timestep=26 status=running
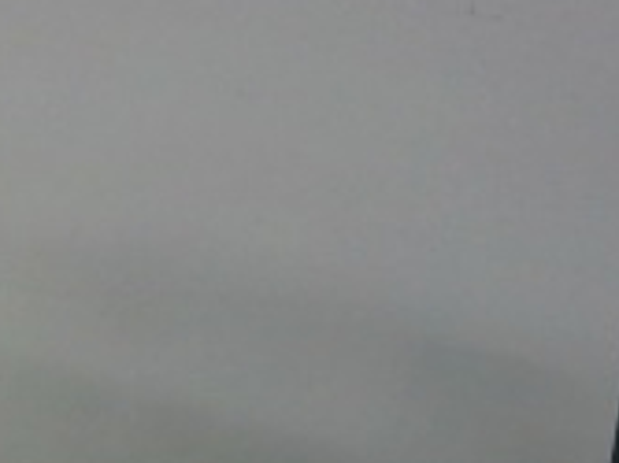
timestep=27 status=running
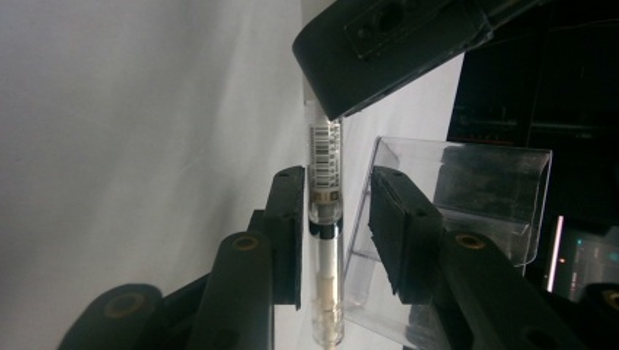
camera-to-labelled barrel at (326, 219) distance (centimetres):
9.0
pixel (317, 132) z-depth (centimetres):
8.4
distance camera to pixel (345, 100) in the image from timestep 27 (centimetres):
6.9
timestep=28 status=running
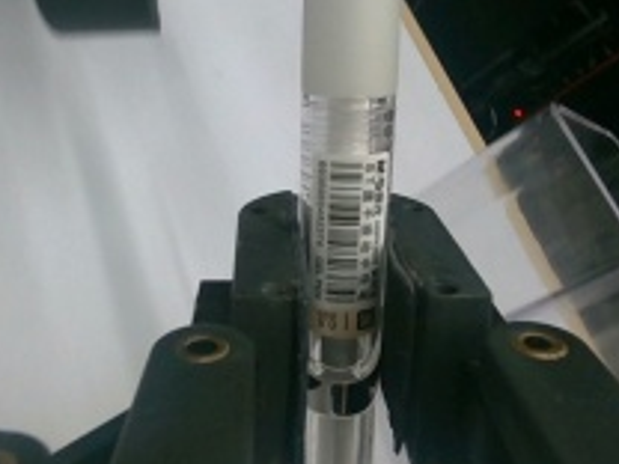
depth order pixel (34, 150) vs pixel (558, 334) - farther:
pixel (34, 150)
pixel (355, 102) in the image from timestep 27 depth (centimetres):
6.9
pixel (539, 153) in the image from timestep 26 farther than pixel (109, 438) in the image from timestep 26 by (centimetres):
4.2
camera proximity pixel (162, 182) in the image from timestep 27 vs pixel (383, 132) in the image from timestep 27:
pixel (162, 182) in the image from timestep 27
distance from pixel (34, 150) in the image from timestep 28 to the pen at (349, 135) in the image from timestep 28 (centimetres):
11.7
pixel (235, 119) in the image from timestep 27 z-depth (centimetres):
11.3
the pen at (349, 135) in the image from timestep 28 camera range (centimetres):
8.3
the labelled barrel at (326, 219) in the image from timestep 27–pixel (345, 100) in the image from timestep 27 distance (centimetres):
3.6
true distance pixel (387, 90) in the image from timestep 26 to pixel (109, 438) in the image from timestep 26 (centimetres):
10.1
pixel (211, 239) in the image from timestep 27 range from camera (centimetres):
11.2
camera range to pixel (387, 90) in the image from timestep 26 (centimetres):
18.9
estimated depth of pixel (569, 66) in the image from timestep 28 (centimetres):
195.2
